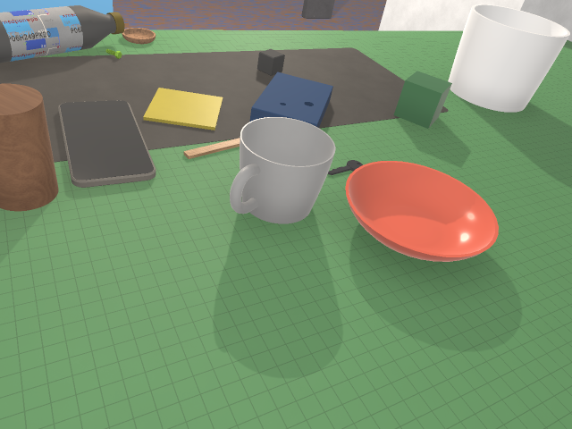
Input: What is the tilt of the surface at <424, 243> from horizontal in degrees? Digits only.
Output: 0
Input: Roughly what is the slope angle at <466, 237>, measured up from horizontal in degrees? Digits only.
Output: 34
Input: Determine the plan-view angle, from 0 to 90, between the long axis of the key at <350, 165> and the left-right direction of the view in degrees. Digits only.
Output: 44
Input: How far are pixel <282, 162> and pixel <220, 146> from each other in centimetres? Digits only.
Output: 8.4
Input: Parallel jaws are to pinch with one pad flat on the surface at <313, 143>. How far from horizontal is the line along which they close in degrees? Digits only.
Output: 5
